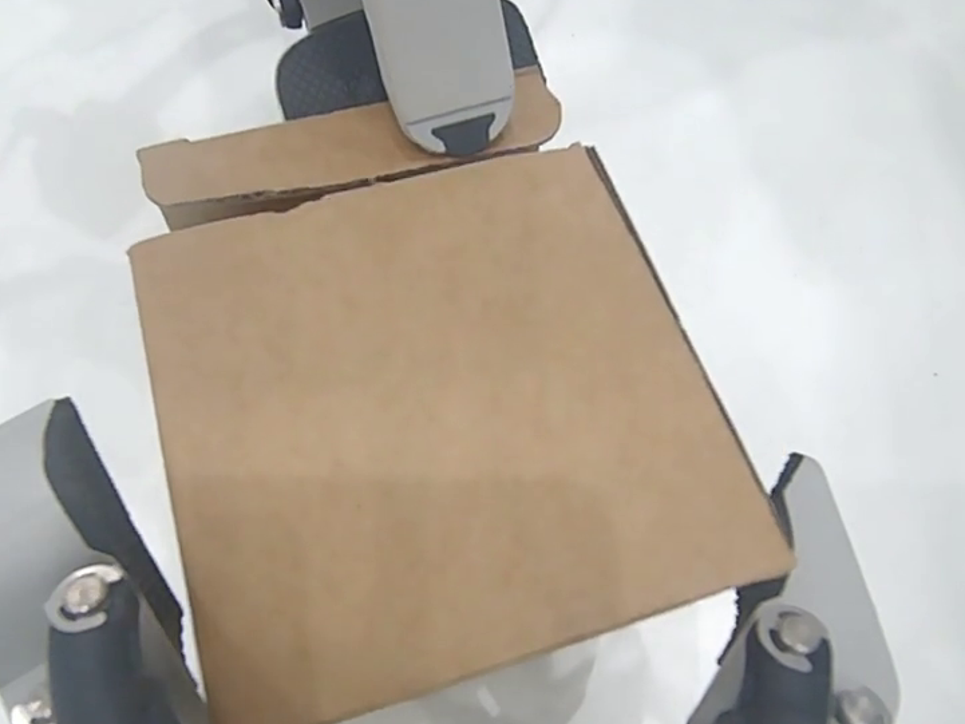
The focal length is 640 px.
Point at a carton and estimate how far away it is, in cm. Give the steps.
Pixel: (428, 406)
Opposite edges: (164, 462), (666, 296)
Size in the image = √((666 − 164)² + (462 − 296)²) = 529 px
Actual size ≈ 8.4 cm
Depth = focal length × actual size ÷ size in the image = 640 × 8.4 ÷ 529 = 10.2 cm
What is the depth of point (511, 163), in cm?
11.7
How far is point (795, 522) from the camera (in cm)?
9.7
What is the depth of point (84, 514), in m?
0.089
